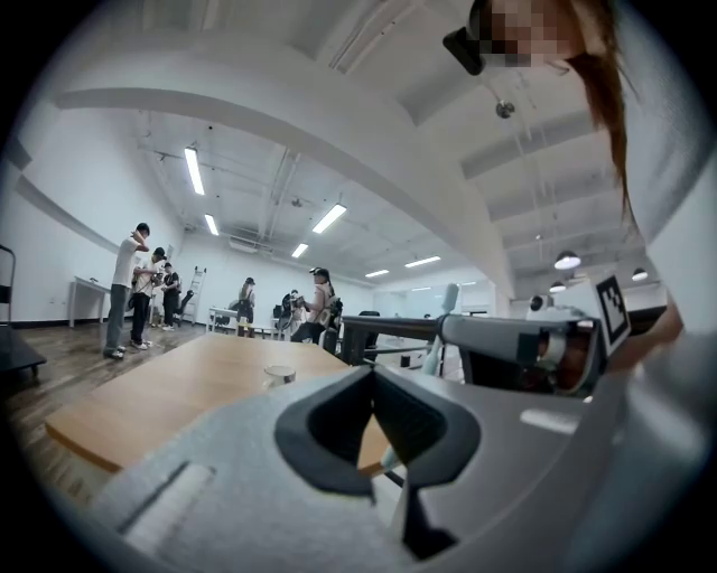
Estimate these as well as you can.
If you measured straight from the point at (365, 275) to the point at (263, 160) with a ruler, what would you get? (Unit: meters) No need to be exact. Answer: Approx. 4.3 metres.
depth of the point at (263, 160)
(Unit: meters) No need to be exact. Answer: Approx. 2.1 metres.
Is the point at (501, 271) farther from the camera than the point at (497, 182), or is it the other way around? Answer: The point at (501, 271).
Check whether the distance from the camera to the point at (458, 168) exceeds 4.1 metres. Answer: No.
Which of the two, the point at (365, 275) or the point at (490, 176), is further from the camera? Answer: The point at (365, 275).
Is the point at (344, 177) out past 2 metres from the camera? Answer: Yes.
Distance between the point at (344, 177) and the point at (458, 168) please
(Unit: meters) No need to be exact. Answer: Approx. 1.9 metres.
